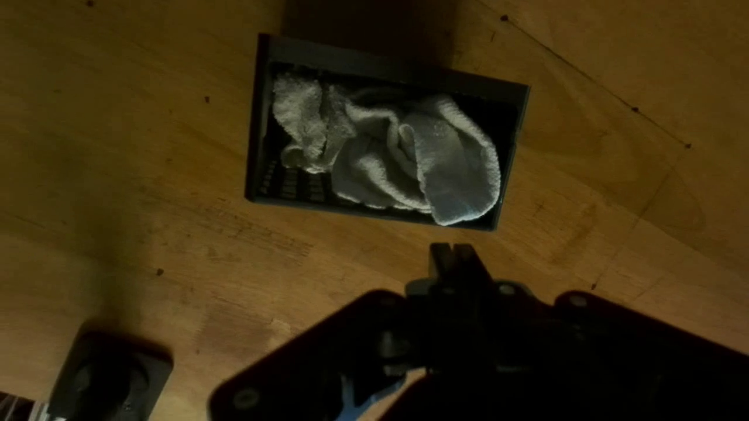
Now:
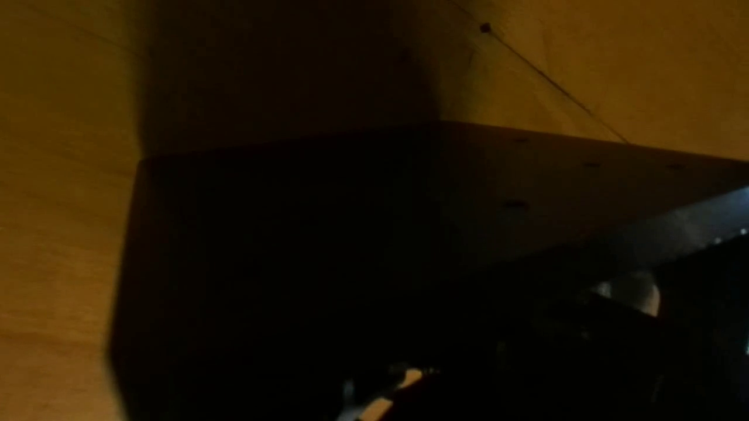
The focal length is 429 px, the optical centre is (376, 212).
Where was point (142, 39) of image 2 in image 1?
[312, 21]
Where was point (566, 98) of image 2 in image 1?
[569, 67]
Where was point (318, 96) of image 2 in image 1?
[394, 54]
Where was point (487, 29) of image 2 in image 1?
[505, 19]
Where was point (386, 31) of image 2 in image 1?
[437, 19]
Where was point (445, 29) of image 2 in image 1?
[475, 18]
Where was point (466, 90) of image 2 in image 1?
[489, 56]
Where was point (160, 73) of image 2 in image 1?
[318, 37]
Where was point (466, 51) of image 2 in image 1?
[490, 32]
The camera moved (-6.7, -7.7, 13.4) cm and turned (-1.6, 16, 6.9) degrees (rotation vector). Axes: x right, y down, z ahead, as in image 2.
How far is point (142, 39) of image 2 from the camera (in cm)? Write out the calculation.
Same point in image 1: (312, 21)
Lens distortion: small
With the camera's turn undone = (312, 21) rotated by (1.6, -16, -6.9) degrees = (152, 5)
Parallax in y = 5 - 39 = -34 px
Pixels from centre = 5 - 212 = -207 px
Depth = (focal length × move down - pixels from centre × move ahead) / parallax = (429 × (-7.7) - (-207) × 13.4) / (-34) = (-3303.3 - (-2773.8)) / (-34) = -529.5 / (-34) = 15.6 cm
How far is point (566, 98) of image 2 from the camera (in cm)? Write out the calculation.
Same point in image 1: (569, 67)
Lens distortion: small
With the camera's turn undone = (569, 67) rotated by (1.6, -16, -6.9) degrees = (422, 51)
Parallax in x = 422 - 566 = -144 px
Pixels from centre = 422 - 376 = 46 px
Depth = (focal length × move right - pixels from centre × move ahead) / parallax = (429 × (-6.7) - 46 × 13.4) / (-144) = (-2874.3 - 616.4) / (-144) = -3490.7 / (-144) = 24.2 cm
